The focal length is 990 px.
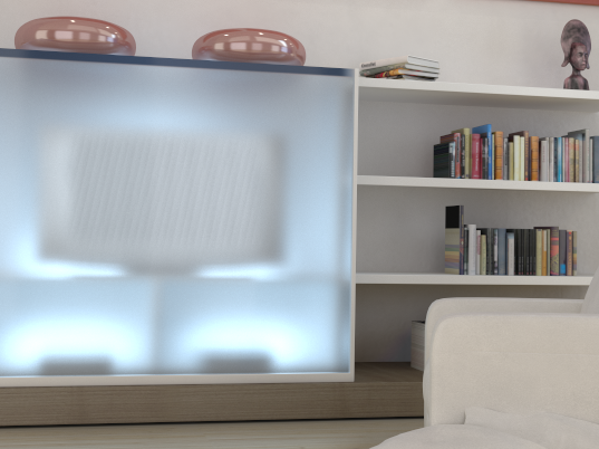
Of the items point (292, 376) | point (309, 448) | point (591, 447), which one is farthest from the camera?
point (292, 376)

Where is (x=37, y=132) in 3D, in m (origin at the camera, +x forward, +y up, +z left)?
(4.09, 0.38, 1.09)

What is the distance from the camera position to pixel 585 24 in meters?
5.46

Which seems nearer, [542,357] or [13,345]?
[542,357]

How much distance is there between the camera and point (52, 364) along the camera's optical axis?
4105 mm

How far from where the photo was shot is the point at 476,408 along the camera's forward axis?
9.87 ft

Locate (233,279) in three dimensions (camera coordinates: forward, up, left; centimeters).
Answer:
(429, -24, 29)

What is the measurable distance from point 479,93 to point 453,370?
2.14m

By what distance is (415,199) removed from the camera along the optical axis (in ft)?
17.1

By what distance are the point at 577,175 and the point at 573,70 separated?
580 millimetres

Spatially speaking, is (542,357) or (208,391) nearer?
(542,357)

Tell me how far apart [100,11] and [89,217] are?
1230mm

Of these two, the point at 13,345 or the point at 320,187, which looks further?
the point at 320,187

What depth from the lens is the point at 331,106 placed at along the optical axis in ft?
14.4

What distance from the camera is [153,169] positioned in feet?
13.8

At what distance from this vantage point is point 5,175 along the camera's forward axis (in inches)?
160

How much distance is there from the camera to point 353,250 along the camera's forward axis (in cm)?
442

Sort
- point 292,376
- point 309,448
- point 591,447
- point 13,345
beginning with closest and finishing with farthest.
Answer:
point 591,447 → point 309,448 → point 13,345 → point 292,376

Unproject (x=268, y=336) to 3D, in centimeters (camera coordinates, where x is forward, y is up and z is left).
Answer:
(432, -49, 14)

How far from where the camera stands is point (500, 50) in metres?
5.34

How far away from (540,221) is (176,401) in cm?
230

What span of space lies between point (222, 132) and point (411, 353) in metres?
1.68

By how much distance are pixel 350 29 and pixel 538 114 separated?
114 cm
